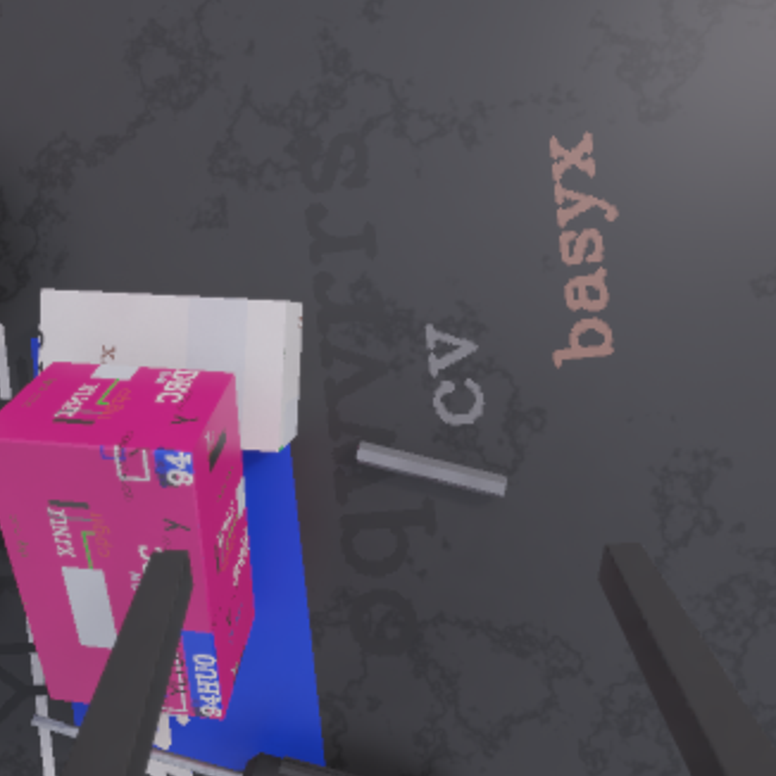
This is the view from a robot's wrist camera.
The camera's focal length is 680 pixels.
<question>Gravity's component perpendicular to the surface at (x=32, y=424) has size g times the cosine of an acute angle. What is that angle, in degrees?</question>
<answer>65</answer>
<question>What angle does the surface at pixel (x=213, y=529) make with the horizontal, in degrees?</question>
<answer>90</answer>
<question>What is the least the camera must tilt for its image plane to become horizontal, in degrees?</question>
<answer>6</answer>
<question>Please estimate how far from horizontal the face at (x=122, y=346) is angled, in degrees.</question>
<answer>0</answer>
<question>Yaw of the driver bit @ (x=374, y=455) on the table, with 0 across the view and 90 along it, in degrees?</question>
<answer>13</answer>
